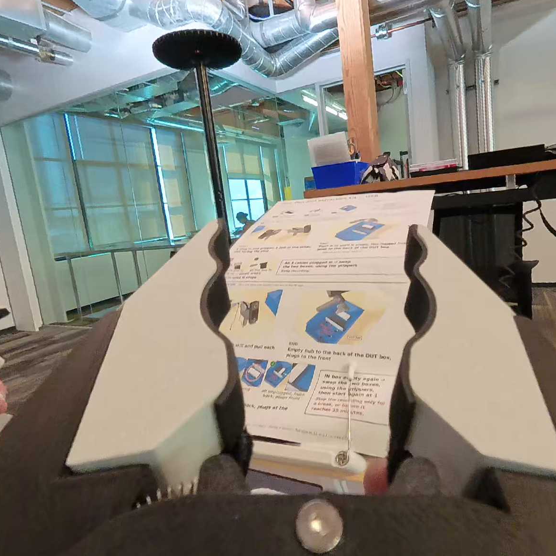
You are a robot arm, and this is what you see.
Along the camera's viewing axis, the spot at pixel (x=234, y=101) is 4.67 m out.
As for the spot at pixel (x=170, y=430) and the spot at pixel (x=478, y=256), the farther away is the spot at pixel (x=478, y=256).
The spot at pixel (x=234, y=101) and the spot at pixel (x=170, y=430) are 5.12 m apart.
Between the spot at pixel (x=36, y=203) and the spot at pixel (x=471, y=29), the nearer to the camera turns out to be the spot at pixel (x=471, y=29).
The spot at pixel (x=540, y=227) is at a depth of 3.67 m.
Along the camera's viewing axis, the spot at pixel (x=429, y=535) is 0.05 m out.
